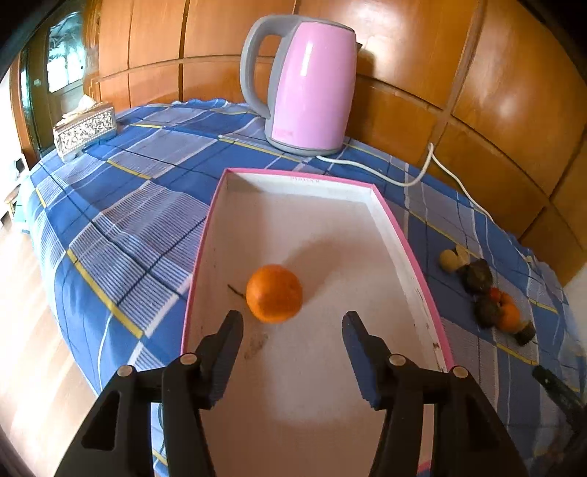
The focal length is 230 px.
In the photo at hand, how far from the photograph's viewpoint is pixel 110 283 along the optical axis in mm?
153

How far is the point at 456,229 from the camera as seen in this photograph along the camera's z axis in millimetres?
312

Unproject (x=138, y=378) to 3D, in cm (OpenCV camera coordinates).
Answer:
(-5.7, 4.5, 6.0)

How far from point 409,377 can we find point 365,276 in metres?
0.149

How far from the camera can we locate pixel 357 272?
206 mm

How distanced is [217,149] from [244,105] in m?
0.287

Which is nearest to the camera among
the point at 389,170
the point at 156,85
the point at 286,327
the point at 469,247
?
the point at 286,327

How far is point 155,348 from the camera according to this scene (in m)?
0.132

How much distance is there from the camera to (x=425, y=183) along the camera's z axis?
390 millimetres

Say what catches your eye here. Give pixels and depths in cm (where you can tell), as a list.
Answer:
- patterned tissue box (84, 130)
- pink electric kettle (308, 84): 26.1 cm
- orange (274, 292): 14.0 cm

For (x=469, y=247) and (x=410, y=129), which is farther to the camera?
(x=410, y=129)

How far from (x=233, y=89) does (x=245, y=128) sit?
0.236m

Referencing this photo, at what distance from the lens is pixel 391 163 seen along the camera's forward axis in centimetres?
40.3

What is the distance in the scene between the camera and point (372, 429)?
4.62 inches

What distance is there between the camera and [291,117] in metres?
0.304

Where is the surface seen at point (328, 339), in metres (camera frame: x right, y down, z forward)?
(0.028, 0.063, 0.160)

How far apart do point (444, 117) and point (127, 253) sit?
1.954 feet

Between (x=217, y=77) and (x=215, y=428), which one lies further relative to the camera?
(x=217, y=77)
